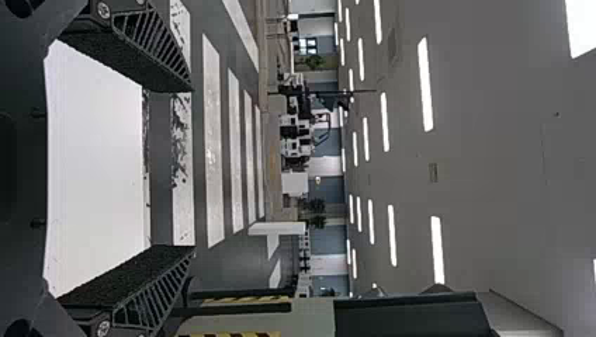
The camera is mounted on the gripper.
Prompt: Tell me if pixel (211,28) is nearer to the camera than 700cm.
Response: yep

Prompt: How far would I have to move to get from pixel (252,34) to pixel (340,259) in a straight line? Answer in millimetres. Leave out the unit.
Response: 10086

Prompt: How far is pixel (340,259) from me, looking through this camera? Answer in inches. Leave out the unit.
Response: 519.3

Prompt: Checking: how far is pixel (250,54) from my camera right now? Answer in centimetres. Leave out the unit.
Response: 583.3

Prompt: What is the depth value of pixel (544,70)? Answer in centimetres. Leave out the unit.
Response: 206.1

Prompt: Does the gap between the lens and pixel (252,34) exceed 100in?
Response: yep

